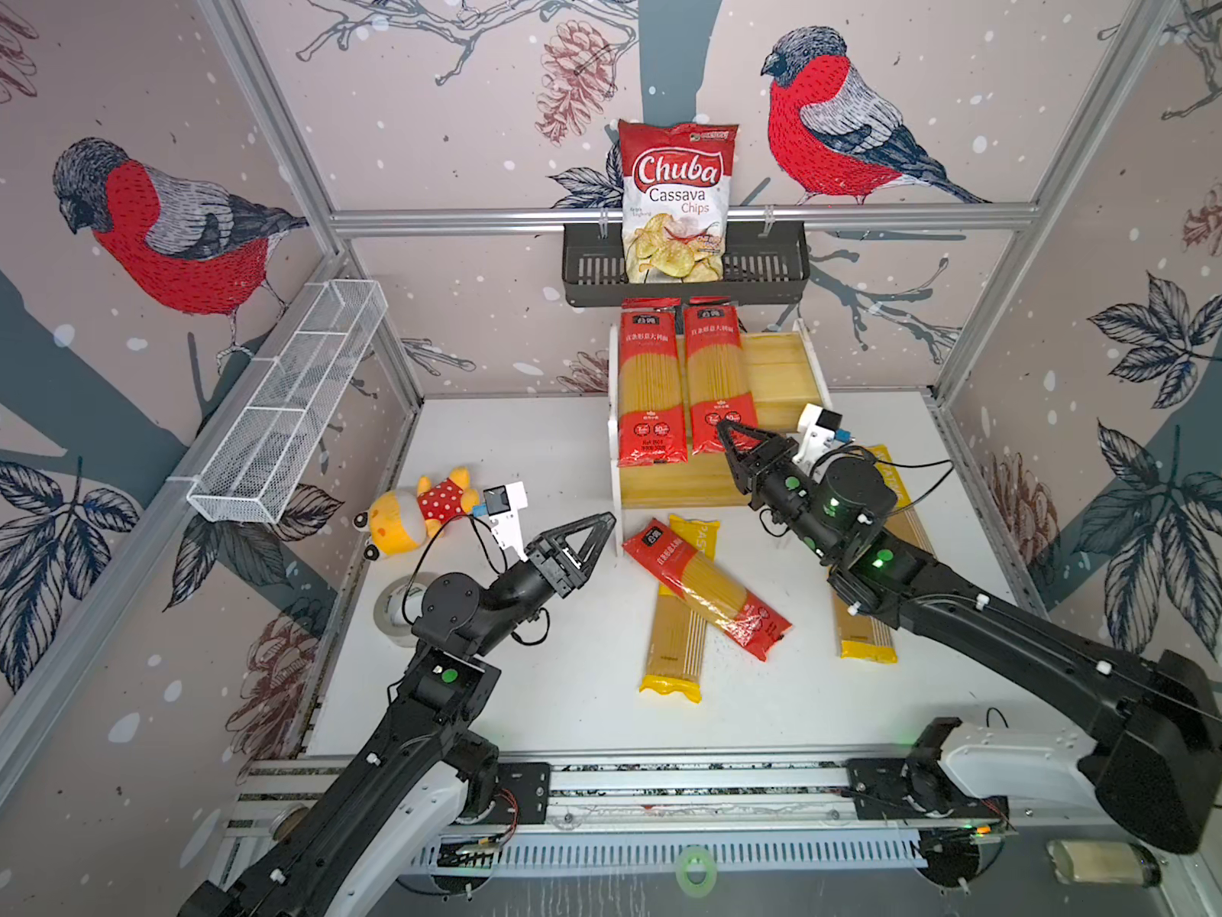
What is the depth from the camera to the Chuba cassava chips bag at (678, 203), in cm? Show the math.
Real size ~ 24.1 cm
Edge pixels: (678, 122), (678, 284)
Apparent size = 284 - 122 = 162 px
Focal length ~ 560 px
Distance from the camera = focal length * real size / apparent size = 560 * 24.1 / 162 = 83.3 cm
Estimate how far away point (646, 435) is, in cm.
69.0
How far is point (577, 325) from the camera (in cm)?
113.2
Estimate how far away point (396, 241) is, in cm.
100.0
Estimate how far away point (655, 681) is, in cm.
82.2
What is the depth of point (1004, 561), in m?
0.996
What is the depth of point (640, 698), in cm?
82.0
